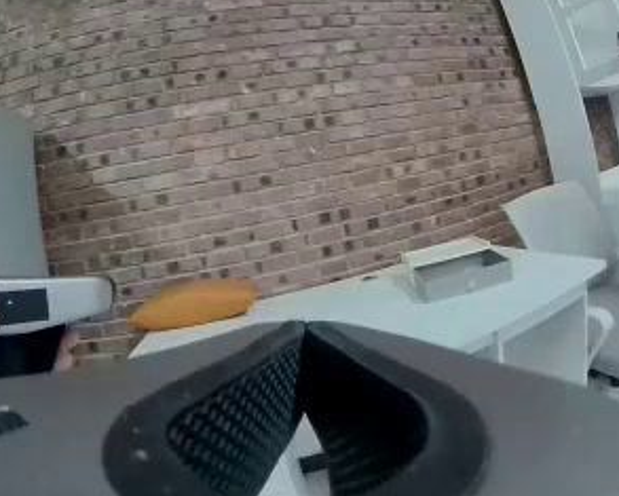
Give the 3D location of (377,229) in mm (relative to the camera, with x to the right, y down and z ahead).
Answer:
(260, -69, 1221)

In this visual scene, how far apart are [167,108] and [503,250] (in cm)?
129.6

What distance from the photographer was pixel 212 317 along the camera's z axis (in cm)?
97.4

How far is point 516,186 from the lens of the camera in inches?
53.10

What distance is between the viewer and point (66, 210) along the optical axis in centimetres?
99.1

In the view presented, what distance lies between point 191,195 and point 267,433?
1079 millimetres

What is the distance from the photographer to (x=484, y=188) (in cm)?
130.9

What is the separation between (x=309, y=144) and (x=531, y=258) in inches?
32.91

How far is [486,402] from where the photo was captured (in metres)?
0.07

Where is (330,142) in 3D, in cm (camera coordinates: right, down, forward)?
(8.1, -39.1, 114.2)

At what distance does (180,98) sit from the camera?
3.327 feet

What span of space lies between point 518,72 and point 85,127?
1.99 m

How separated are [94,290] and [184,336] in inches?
31.56

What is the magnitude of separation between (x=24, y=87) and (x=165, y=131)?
2.138 ft

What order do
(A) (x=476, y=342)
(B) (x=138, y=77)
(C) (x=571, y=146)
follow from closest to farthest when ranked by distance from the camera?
(A) (x=476, y=342)
(B) (x=138, y=77)
(C) (x=571, y=146)

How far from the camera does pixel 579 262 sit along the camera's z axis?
733mm

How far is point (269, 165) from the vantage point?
3.638 feet

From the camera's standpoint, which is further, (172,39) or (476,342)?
(172,39)

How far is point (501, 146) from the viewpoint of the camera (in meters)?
1.31

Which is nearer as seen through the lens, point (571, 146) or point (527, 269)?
point (527, 269)

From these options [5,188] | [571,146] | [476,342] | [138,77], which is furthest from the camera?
[571,146]

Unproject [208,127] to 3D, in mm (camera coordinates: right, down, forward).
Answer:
(-365, -420, 1048)

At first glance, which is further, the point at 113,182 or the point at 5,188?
the point at 113,182
